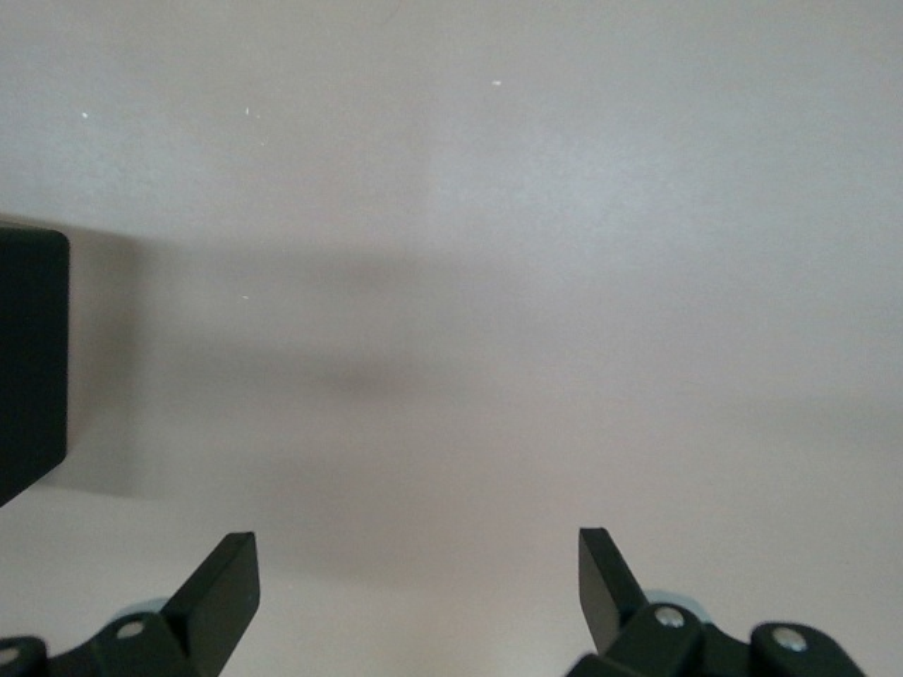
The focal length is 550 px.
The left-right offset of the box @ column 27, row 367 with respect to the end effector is 34.1 centimetres to the left.
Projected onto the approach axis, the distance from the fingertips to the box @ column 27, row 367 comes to 28.9 centimetres.
